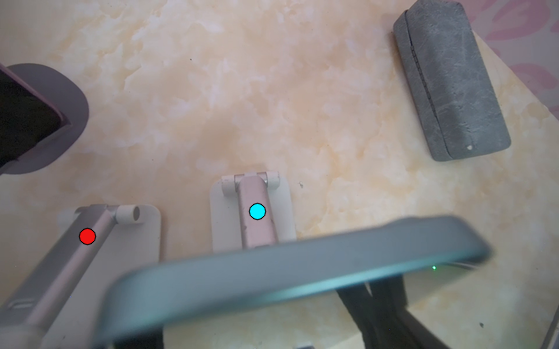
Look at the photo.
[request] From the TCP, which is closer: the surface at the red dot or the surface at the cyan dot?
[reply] surface at the cyan dot
